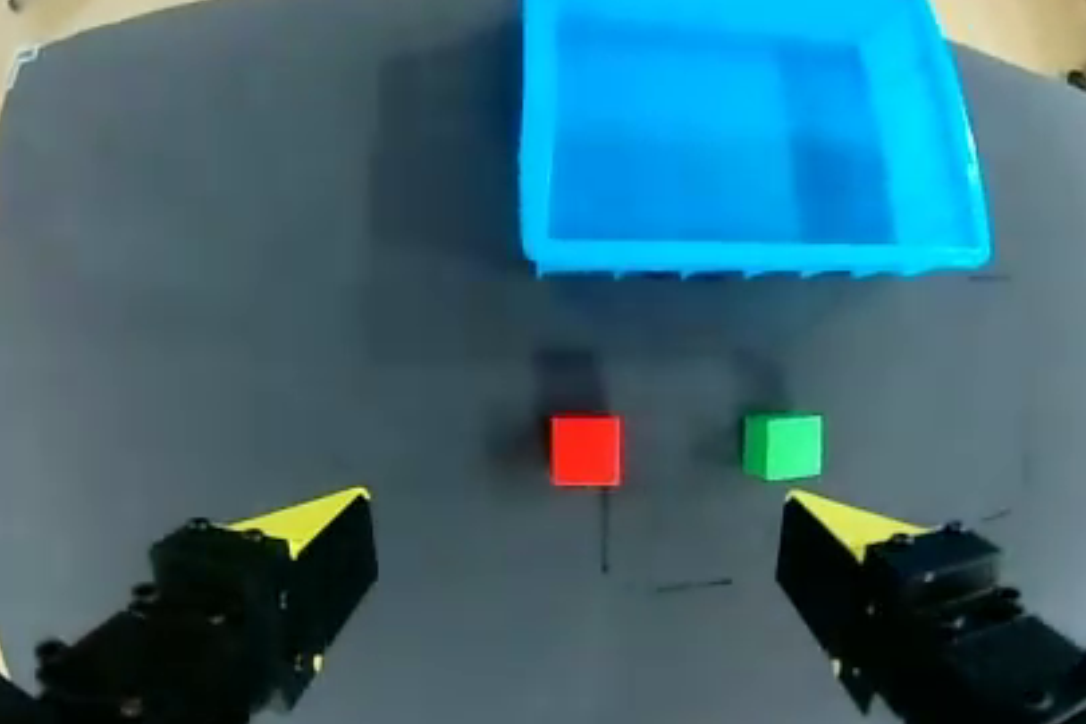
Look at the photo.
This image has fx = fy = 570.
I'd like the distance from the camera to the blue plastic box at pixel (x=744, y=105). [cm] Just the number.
29.7

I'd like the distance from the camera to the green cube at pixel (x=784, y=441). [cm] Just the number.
24.7

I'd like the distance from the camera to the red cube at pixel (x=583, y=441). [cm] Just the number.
24.0

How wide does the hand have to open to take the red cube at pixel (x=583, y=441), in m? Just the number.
0.030

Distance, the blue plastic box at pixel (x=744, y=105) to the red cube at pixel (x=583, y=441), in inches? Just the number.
7.9

